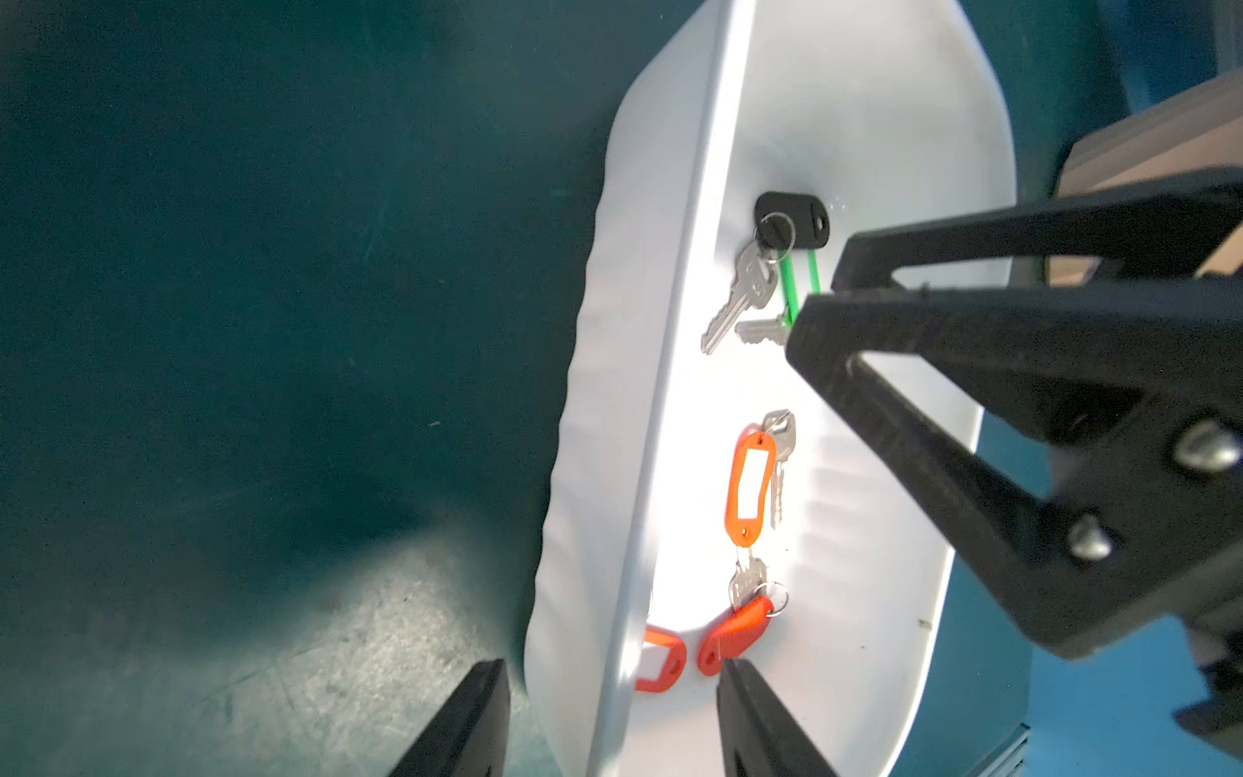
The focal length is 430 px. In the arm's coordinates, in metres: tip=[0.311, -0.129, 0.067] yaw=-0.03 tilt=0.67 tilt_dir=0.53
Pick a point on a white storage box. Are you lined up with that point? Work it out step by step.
White storage box: at (875, 134)
Spot straight below the gripper: (518, 559)
Offset right in the picture ≈ 0.112 m
Offset up in the picture ≈ 0.131 m
Picture right, in the arm's axes = (cos(yaw), sin(yaw)) = (cos(-0.03), sin(-0.03)) = (1.000, -0.030)
Picture up, in the arm's axes = (-sin(yaw), cos(yaw)) = (0.030, 1.000)
Move = offset right × picture right + offset up × picture up = 0.112 × (1.000, -0.030) + 0.131 × (0.030, 1.000) = (0.116, 0.128) m
Target = tip + move = (0.311, -0.129) + (0.116, 0.128) = (0.427, -0.001) m
Distance to move = √(0.116² + 0.128²) = 0.173 m
Lined up (within 0.02 m)? 0.173 ≥ 0.02, so no
